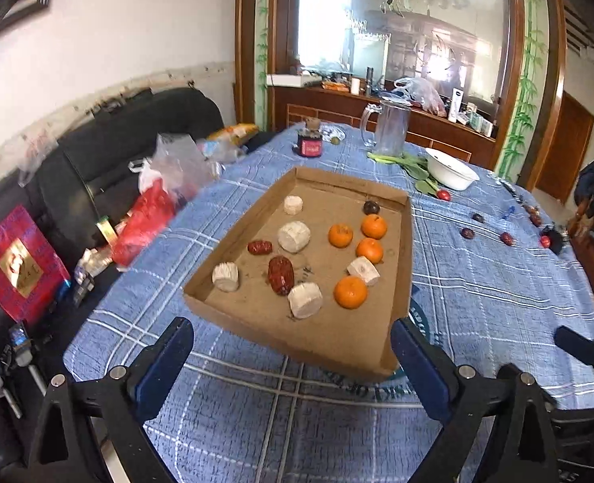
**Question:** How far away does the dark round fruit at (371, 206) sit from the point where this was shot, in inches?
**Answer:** 14.5 inches.

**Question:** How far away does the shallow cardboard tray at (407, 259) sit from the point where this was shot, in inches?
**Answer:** 10.8 inches.

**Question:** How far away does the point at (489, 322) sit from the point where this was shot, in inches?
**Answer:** 9.1 inches.

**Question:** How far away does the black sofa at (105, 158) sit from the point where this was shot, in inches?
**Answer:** 29.4 inches.

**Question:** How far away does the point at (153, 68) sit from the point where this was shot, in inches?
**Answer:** 36.8 inches.

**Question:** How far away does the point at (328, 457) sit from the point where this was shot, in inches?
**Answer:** 5.3 inches.

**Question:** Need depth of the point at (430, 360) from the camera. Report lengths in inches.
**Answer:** 2.7 inches.

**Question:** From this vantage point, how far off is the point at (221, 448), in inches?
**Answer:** 5.2 inches.

